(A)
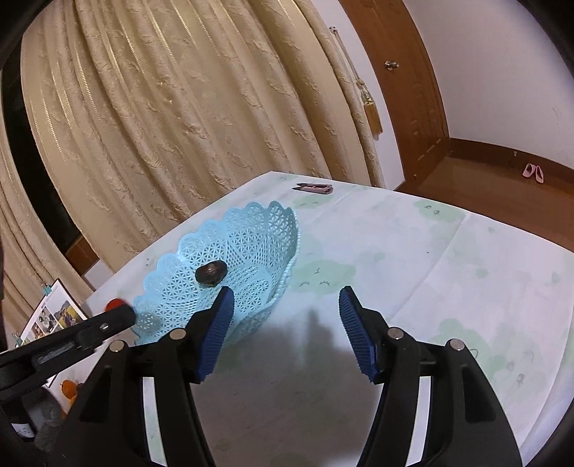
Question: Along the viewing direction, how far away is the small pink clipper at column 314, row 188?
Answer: Approximately 14.9 in.

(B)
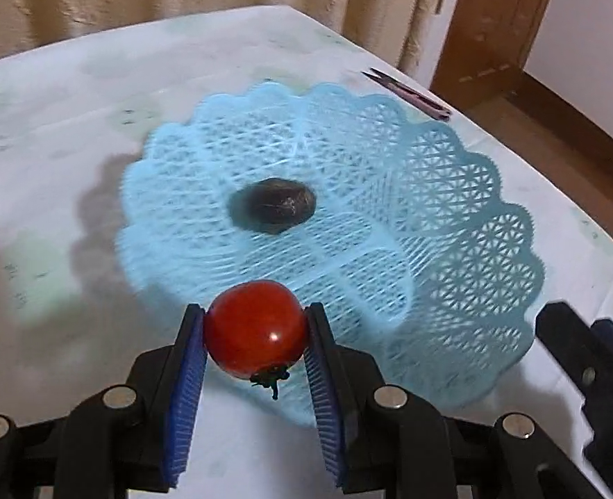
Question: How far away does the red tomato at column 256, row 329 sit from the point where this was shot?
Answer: 4.4 in, roughly.

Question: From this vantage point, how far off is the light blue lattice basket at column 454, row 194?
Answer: 10.2 in, roughly.

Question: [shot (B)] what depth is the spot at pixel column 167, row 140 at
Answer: Around 8.5 in.

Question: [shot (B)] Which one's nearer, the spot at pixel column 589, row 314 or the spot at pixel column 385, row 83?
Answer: The spot at pixel column 589, row 314 is closer.

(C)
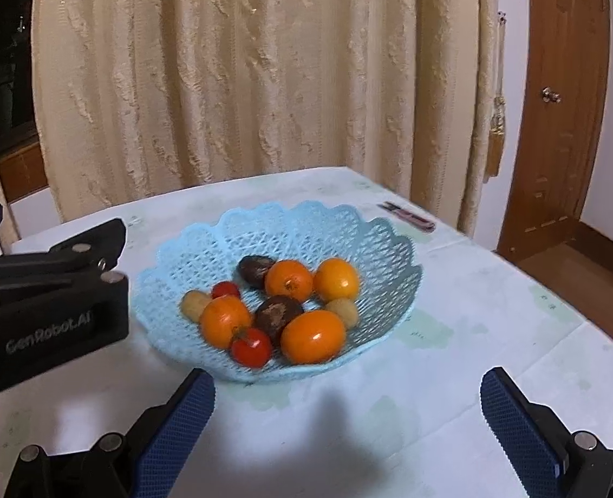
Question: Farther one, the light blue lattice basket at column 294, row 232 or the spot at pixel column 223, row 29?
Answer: The spot at pixel column 223, row 29 lies farther out.

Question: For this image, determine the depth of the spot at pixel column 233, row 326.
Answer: Depth: 8.8 in.

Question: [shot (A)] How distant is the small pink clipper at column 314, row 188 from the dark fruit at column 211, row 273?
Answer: That's roughly 9.0 in.

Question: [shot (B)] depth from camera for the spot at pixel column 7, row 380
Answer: That's 6.5 in.

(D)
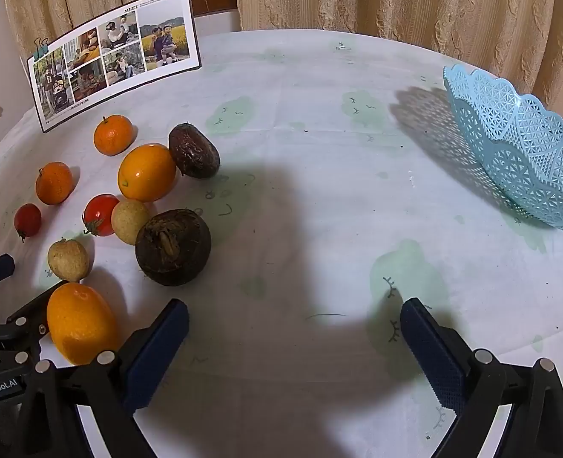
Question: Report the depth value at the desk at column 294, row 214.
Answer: I'd say 5.8 in.

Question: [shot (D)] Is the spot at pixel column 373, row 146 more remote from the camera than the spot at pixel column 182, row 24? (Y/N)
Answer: N

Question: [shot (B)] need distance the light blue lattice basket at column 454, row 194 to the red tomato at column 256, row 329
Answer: ~7.5 in

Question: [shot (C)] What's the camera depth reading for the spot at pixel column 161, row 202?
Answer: That's 19.6 in.

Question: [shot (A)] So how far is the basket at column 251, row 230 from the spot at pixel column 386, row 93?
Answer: approx 53.4 in

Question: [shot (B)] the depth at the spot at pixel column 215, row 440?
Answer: It's roughly 6.9 in from the lens.

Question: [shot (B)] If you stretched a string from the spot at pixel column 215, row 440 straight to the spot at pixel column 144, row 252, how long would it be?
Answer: Best guess: 3.5 in.

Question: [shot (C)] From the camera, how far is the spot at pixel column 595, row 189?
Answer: Maybe 62.5 in.

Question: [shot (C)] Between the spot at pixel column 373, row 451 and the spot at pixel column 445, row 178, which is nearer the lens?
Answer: The spot at pixel column 373, row 451 is nearer.

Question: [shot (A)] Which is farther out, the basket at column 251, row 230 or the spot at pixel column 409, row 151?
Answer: Looks like the spot at pixel column 409, row 151.

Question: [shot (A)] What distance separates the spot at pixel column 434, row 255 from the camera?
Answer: Maybe 6.5 in.

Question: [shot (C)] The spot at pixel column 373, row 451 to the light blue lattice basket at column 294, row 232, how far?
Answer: Roughly 8.8 in.

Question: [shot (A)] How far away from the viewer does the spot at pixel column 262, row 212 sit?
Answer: 10.8 in.

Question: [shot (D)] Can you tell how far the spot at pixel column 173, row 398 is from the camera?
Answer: The camera is 3.6 in from the spot at pixel column 173, row 398.

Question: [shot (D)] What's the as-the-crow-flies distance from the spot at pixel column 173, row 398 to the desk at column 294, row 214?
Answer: Straight line: 4.5 in.

